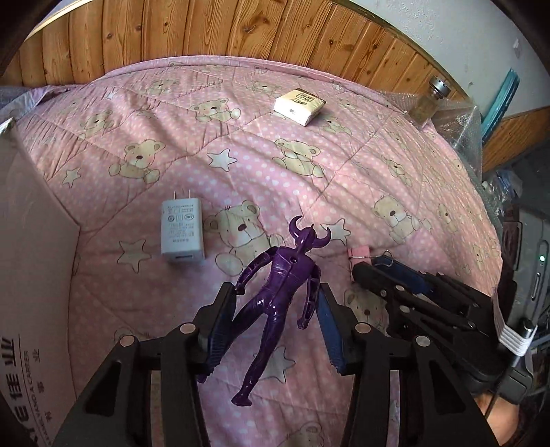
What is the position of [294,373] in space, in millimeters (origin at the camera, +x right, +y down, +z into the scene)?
(13, 99, 125)

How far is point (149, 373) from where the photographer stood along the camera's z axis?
0.195 feet

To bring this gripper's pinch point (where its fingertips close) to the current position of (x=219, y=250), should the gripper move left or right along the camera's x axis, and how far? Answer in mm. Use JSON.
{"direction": "left", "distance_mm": 41}

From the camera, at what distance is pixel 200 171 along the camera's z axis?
0.591 feet

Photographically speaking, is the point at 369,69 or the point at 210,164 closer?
the point at 210,164

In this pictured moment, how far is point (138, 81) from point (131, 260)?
33.5 centimetres

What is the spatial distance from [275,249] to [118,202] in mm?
144

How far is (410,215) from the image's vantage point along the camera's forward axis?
21.4 cm

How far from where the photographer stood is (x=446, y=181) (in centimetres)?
35.0

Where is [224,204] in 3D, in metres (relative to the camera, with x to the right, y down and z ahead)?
(-0.042, -0.024, 0.173)

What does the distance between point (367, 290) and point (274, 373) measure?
106 mm

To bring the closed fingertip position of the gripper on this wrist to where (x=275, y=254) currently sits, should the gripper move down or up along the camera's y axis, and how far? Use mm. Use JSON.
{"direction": "up", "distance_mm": 23}

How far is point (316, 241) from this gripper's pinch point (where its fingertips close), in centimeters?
4.1

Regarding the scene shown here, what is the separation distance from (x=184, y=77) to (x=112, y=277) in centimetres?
33.8

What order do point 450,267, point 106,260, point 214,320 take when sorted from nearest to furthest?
point 214,320, point 106,260, point 450,267

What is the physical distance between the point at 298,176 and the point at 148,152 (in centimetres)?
15.9

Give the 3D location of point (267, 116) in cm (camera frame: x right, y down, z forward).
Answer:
(-1.0, -15.3, 24.8)

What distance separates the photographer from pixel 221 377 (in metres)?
0.113

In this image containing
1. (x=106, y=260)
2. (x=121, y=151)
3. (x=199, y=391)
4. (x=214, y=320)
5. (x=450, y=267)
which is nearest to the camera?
(x=214, y=320)

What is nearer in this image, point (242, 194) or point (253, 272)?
point (253, 272)

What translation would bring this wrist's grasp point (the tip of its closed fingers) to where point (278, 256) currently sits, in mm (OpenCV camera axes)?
(3, -21, -11)

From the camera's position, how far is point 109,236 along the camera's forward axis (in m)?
0.133

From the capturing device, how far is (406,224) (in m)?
0.215

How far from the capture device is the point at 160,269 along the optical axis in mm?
135

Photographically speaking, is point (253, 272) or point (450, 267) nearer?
point (253, 272)

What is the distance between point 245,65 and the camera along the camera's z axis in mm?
335

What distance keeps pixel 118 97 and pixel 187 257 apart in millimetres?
301
